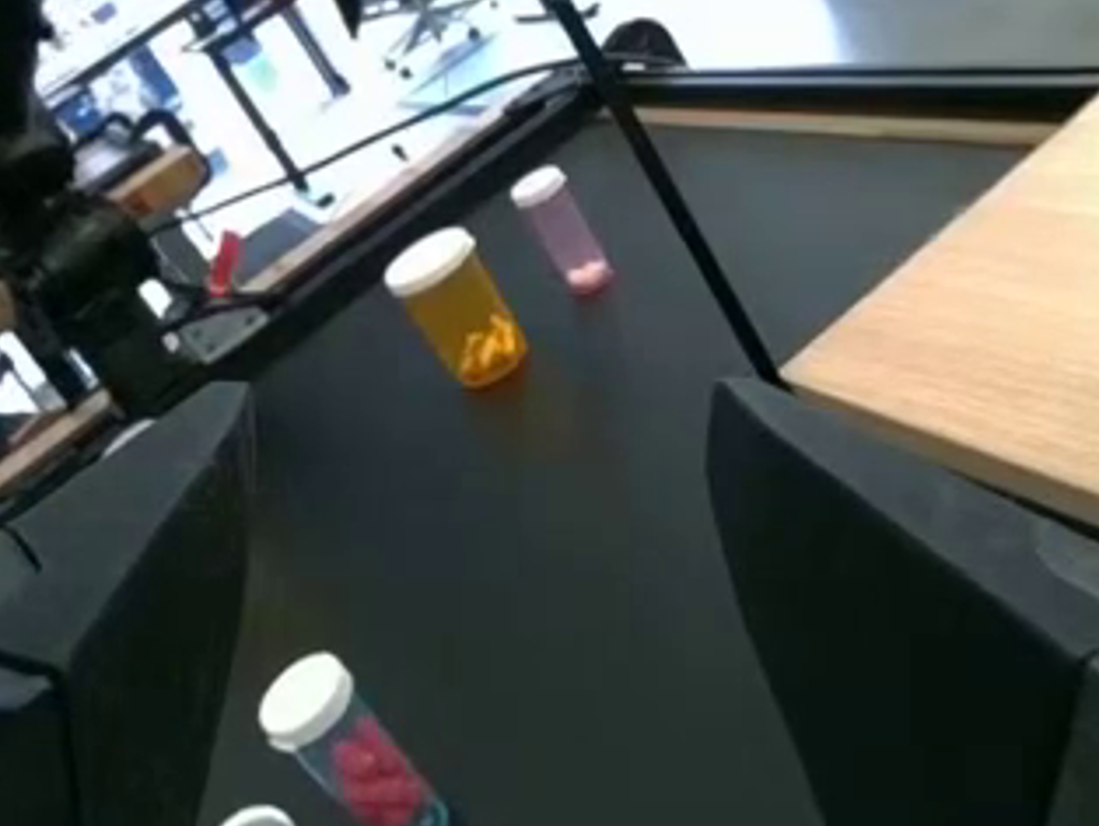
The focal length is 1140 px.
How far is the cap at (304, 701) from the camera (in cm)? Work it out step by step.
Real span ≈ 2.7 cm
Endpoints: (263, 730), (347, 673)
Span in the image = √((347 - 263)² + (730 - 673)²) = 102 px
Distance = focal length · real span / span in the image = 1140 · 2.7 / 102 = 30.2 cm
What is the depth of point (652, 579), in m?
0.358
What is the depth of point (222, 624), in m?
0.094
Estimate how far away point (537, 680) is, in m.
0.346
